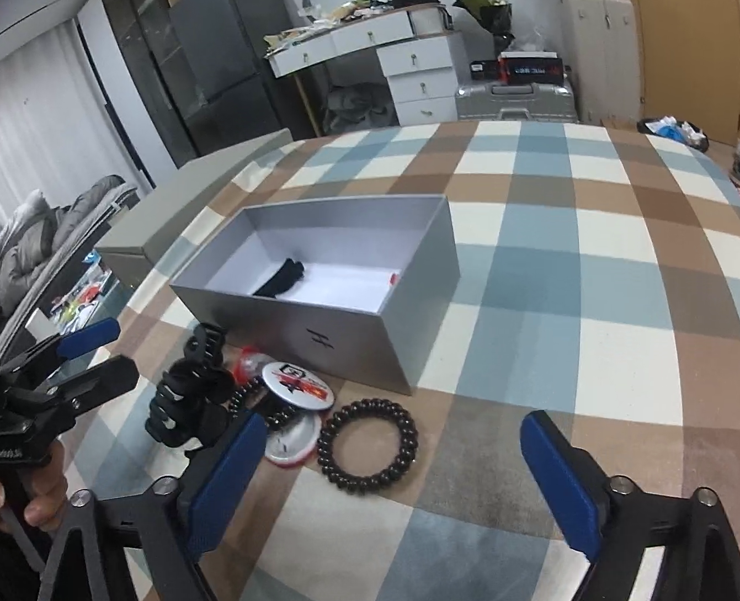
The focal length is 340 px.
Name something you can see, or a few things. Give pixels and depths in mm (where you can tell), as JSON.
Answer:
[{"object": "checked tabletop", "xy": [579, 278], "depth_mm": 193}, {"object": "dark spiral band", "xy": [367, 446]}, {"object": "round badge", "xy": [297, 386], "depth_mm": 173}]

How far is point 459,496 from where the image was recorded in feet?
0.424

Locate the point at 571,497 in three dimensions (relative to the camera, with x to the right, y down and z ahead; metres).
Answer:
(0.049, 0.048, 0.063)

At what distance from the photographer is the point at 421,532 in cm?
12.2

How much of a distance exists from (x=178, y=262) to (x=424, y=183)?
1.074 ft

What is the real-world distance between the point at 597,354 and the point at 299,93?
2102mm

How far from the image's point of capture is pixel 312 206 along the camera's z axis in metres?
0.239

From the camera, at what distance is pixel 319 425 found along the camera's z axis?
174 mm

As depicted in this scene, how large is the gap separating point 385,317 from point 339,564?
0.116 meters

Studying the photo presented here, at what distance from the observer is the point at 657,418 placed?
0.115 meters

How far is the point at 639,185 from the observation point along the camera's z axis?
243 mm

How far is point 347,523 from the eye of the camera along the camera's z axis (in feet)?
0.441

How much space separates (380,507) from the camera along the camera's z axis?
136 millimetres

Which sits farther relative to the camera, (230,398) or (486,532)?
(230,398)

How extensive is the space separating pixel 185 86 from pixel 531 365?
2.629 meters

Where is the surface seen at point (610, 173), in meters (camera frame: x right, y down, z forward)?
(0.243, -0.136, 0.269)

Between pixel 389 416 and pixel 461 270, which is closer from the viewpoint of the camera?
pixel 389 416
